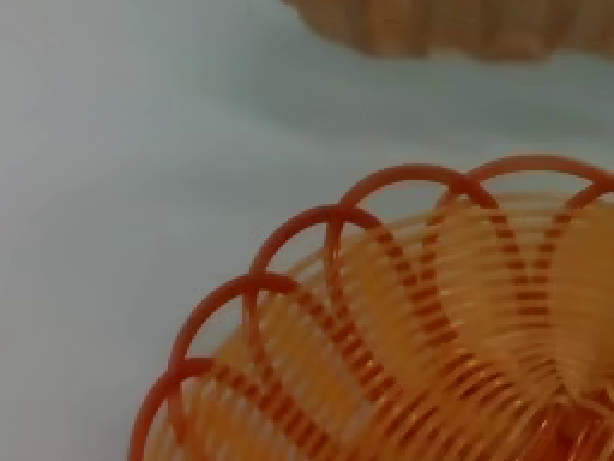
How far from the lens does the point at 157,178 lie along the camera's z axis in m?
0.411

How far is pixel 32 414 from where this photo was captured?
33.6 centimetres

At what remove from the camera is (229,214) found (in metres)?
0.399

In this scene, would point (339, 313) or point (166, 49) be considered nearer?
point (339, 313)

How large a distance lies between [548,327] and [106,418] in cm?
10.4

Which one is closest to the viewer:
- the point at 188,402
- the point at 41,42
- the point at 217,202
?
the point at 188,402

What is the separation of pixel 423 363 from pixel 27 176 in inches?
5.26

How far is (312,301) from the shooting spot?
0.326m

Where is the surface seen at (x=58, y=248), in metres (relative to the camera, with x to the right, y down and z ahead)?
(-0.063, 0.005, 0.384)

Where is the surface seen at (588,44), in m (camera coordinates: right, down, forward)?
(0.078, -0.052, 0.398)

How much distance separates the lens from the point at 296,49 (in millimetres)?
473

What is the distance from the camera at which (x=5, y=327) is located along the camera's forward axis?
14.11 inches

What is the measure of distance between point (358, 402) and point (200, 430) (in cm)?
4.1

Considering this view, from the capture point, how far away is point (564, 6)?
38.4cm

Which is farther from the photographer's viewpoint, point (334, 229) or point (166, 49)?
point (166, 49)

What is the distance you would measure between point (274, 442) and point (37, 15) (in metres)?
0.219

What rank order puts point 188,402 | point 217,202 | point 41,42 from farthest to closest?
point 41,42 > point 217,202 > point 188,402

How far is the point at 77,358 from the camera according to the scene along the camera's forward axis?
1.152ft

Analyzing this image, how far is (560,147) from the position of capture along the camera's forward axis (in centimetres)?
43.4

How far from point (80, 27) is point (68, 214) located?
9.9 centimetres

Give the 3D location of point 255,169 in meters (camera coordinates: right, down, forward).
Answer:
(-0.015, -0.017, 0.417)

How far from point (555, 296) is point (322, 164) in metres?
0.098
